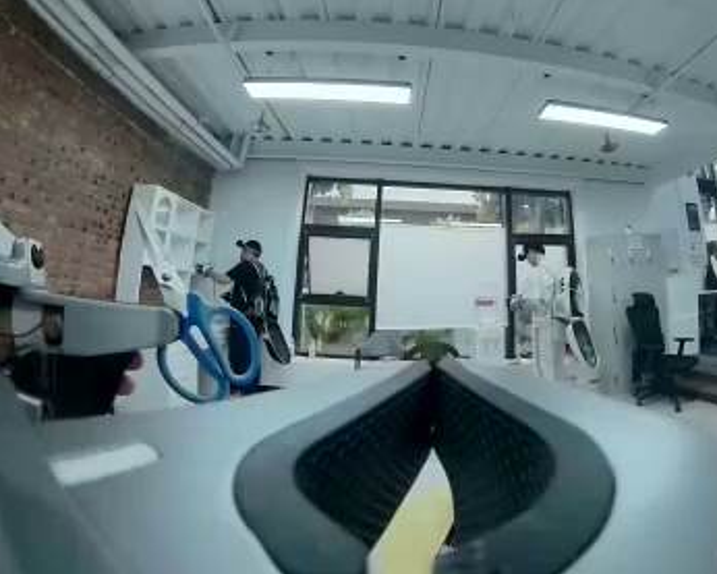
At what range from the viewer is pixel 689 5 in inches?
25.43

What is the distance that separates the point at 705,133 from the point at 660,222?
1.462m

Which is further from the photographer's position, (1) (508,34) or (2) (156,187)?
(2) (156,187)

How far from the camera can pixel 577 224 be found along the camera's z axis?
3.220 m

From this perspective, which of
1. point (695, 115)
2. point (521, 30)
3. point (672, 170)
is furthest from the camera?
point (672, 170)

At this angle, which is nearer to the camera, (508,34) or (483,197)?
(508,34)

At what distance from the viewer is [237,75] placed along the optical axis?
7.261 ft

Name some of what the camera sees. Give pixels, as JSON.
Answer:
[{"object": "scissors", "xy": [206, 347]}]

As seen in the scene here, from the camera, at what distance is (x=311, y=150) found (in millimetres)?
3460

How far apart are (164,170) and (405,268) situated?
2755 mm

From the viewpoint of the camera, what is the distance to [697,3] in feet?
1.977

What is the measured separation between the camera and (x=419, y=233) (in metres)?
3.648

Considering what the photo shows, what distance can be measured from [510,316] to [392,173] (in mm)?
2262

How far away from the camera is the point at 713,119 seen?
1.480m

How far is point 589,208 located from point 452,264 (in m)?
1.966

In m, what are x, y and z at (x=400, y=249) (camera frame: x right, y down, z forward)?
(0.495, -0.433, 3.674)

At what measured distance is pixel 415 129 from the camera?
9.482 feet

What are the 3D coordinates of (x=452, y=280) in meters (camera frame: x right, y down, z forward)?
(1.107, -0.049, 3.621)
